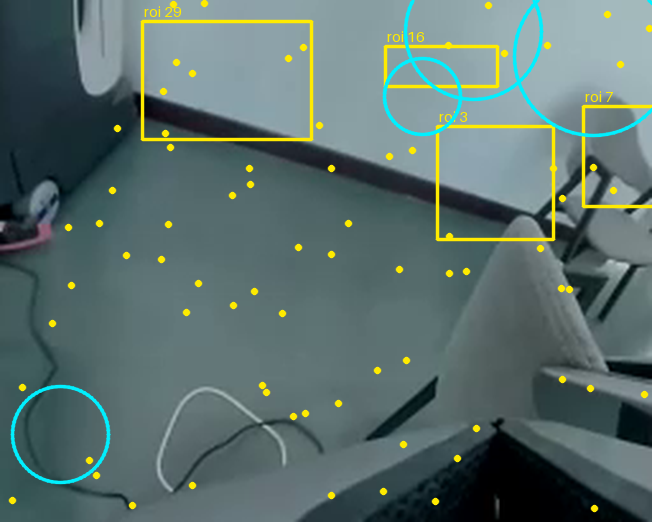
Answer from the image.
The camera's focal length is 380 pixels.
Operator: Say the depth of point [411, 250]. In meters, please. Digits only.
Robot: 1.4
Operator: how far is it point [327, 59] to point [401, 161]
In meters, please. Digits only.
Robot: 0.5
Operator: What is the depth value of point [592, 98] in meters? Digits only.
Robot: 1.2
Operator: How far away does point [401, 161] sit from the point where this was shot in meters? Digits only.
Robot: 1.6
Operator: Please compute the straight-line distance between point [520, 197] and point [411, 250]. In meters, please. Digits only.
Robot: 0.6
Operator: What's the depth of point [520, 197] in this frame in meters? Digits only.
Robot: 1.6
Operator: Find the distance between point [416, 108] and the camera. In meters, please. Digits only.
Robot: 1.4
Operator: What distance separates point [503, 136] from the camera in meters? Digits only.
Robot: 1.4
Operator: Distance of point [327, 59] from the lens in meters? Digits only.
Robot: 1.3
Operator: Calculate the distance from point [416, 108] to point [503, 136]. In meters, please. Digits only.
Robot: 0.4
